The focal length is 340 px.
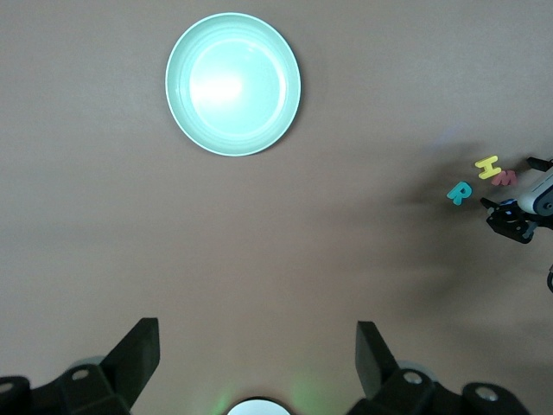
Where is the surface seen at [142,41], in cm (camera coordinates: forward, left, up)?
(49.9, 20.6, 25.6)

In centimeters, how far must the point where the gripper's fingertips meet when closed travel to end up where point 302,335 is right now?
50.1

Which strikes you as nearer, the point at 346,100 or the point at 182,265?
the point at 346,100

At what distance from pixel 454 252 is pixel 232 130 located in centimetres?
43.1

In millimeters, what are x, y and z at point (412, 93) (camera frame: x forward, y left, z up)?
(510, -204, 180)

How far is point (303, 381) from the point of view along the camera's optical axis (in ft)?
2.169

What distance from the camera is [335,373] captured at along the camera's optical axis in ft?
2.146

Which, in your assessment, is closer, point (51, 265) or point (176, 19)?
point (176, 19)

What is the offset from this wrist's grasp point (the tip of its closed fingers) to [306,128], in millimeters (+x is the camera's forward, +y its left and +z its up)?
(364, -53, 193)

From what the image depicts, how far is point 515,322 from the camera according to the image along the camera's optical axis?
0.614 m

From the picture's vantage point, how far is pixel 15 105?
0.530m

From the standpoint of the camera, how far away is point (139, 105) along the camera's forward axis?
1.721 ft

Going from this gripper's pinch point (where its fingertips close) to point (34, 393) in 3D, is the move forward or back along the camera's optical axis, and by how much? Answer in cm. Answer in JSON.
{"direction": "back", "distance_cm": 5.8}

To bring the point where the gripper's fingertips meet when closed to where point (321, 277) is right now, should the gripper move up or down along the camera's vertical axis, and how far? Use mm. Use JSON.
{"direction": "down", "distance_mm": 57}

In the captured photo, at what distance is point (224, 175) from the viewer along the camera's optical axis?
552 millimetres

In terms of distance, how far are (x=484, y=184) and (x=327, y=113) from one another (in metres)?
0.285

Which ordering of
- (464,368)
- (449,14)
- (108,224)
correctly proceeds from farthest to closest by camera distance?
(464,368) → (108,224) → (449,14)

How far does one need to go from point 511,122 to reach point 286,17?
15.03 inches

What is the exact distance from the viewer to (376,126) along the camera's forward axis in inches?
20.64

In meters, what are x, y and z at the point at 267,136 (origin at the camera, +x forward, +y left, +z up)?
(0.518, 0.018, 0.116)

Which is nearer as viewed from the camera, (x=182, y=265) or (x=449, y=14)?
(x=449, y=14)

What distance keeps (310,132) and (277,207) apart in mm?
133

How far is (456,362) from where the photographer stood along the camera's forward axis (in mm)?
641

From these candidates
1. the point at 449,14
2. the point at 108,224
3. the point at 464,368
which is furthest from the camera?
the point at 464,368

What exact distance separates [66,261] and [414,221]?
0.619 metres

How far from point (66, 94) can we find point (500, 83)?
2.204ft

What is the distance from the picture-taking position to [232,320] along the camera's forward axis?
62.7 cm
